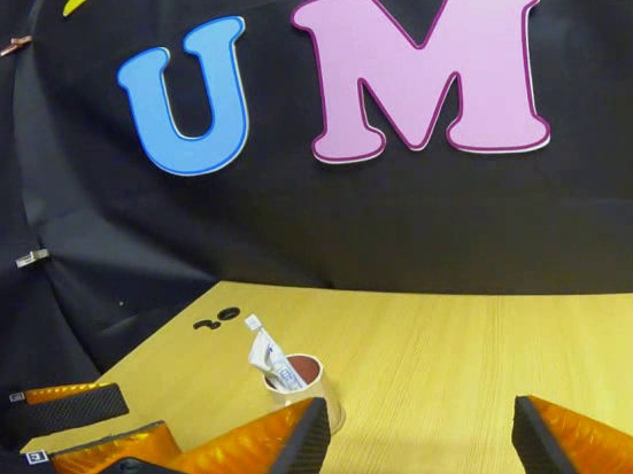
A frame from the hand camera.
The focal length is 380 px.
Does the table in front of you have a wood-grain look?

Yes, it does.

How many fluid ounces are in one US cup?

8 fluid ounces

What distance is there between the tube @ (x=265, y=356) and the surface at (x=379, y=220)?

35.1 centimetres

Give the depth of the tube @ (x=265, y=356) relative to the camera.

38.2 centimetres

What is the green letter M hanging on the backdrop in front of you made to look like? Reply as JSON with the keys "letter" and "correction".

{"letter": "M", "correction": "The M is pink with a darker outline, not green."}

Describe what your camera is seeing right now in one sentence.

A small cup with a white tube standing in it sits on a light wood-grain table, with black sheeting and big cut-out letters behind it and orange and black gripper parts at the bottom of the view.

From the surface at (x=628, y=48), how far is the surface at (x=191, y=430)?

90.0 centimetres

